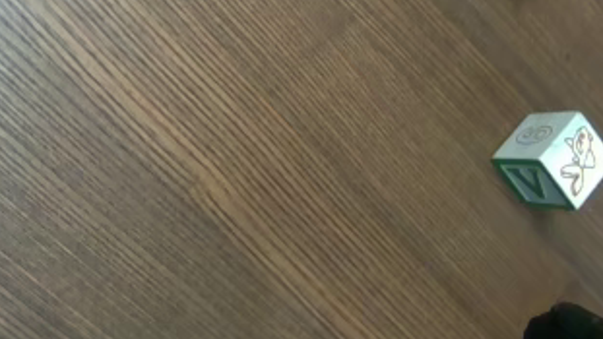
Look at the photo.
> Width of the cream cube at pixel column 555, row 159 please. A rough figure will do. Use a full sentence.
The cream cube at pixel column 555, row 159 measures 0.04 m across.
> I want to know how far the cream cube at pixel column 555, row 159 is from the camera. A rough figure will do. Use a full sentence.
The depth at the cream cube at pixel column 555, row 159 is 0.26 m.
